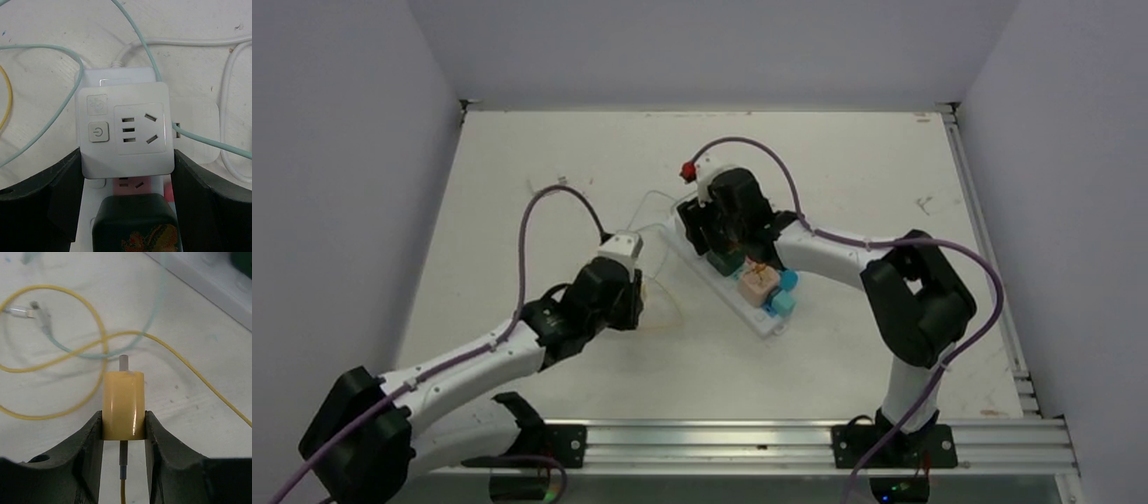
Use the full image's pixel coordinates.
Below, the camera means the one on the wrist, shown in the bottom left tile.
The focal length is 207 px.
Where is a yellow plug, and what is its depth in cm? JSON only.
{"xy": [123, 404], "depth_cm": 12.5}
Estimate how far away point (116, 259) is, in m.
0.207
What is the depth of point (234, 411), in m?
0.227
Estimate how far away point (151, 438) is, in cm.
10.3
